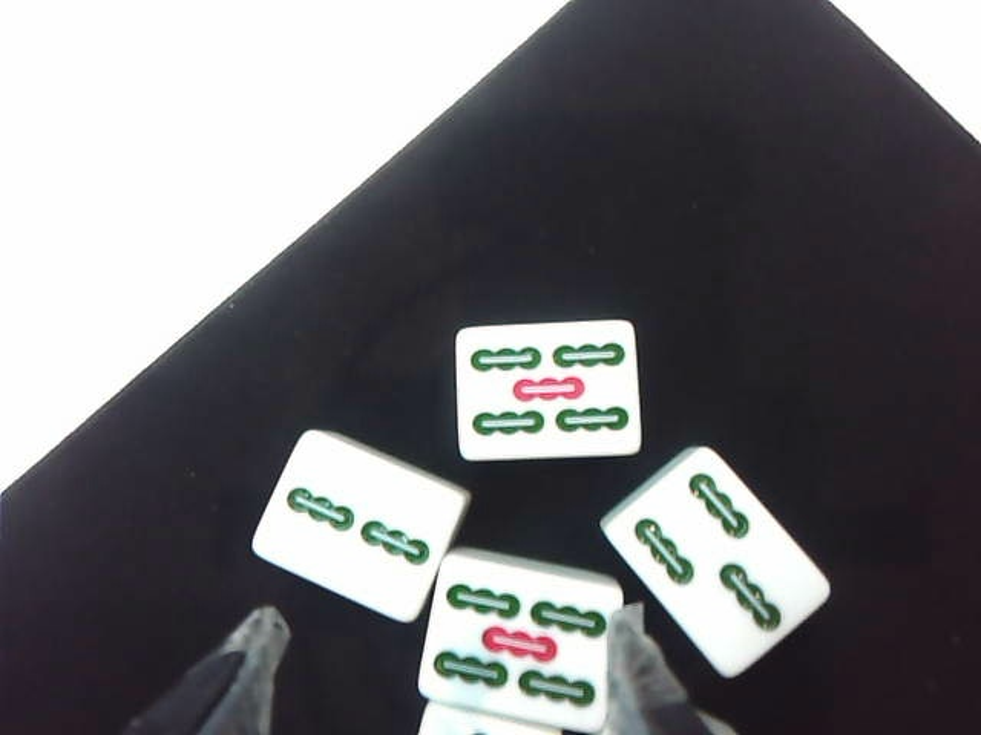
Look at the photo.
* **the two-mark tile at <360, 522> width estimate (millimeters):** 44
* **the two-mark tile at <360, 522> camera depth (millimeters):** 167
